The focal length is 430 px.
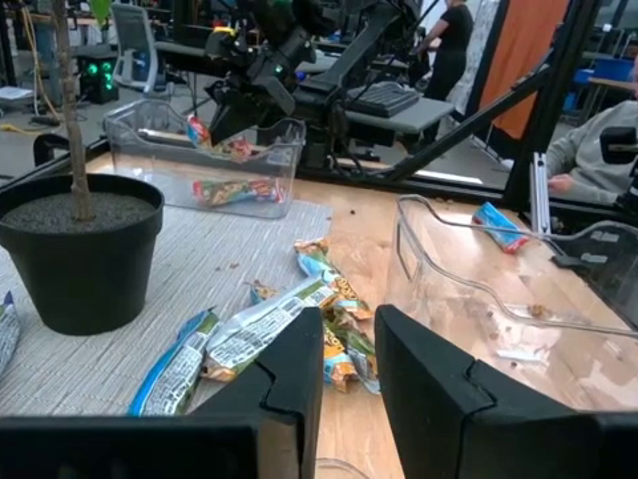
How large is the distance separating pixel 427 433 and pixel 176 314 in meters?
0.34

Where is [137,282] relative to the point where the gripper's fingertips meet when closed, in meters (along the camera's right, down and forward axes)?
(-0.153, 0.015, 0.232)

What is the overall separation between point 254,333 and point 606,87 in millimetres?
4795

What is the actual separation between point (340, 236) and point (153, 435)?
53.3 centimetres

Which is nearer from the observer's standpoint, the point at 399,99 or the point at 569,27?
the point at 569,27

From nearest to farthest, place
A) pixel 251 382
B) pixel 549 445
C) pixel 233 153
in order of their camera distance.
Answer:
pixel 549 445 → pixel 251 382 → pixel 233 153

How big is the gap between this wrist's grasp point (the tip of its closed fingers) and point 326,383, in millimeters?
235

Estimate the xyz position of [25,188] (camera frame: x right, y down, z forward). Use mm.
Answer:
(-234, -41, 334)

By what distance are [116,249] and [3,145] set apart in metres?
3.50

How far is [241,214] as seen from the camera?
0.58 metres

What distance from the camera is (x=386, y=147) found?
1061 millimetres

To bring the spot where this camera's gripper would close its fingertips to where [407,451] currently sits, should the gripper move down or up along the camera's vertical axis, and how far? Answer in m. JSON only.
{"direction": "down", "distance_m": 0.020}

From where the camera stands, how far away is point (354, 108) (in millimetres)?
1014

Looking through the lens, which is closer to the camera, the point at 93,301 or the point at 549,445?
the point at 549,445

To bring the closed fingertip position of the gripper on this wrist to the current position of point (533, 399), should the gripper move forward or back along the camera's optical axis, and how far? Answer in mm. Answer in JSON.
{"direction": "back", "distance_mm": 49}

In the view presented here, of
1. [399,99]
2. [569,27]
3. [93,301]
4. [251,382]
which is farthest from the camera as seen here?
[399,99]

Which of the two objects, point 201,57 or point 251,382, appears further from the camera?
point 201,57

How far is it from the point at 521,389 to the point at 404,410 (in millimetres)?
25

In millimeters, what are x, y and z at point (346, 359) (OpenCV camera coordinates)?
(20, 90, 324)

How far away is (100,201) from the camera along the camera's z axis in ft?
1.16

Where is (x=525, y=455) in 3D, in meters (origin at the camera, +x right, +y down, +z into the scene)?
(0.022, 0.023, 0.045)

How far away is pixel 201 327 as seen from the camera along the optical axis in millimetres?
318

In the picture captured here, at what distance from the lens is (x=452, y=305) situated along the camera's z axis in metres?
0.43

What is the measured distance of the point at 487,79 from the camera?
14.249ft

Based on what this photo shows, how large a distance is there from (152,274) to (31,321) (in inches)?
4.39

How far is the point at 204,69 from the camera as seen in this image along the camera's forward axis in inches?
46.98

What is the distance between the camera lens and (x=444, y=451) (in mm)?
65
